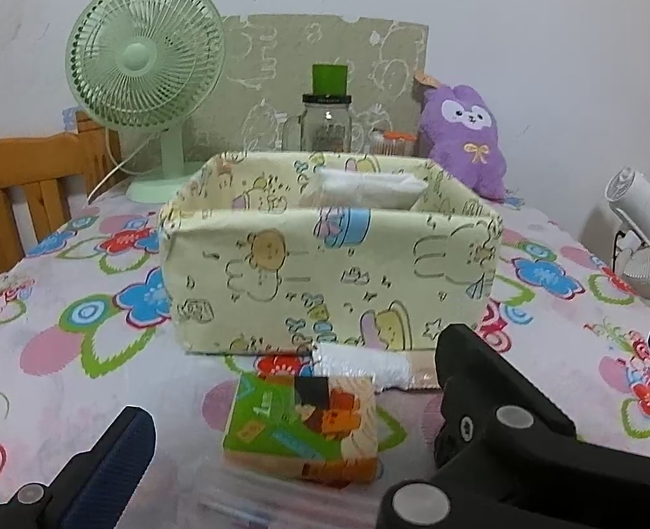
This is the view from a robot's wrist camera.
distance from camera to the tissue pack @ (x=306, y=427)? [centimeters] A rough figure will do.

It's roughly 17 centimeters from the lens.

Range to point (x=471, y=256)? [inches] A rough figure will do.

Roughly 9 inches from the viewpoint.

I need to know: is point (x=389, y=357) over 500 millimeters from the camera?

nope

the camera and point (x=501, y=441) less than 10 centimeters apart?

yep

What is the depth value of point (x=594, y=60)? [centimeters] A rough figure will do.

I'd say 62 centimeters.

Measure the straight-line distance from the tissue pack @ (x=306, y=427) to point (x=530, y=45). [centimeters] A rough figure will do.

Approximately 79 centimeters.

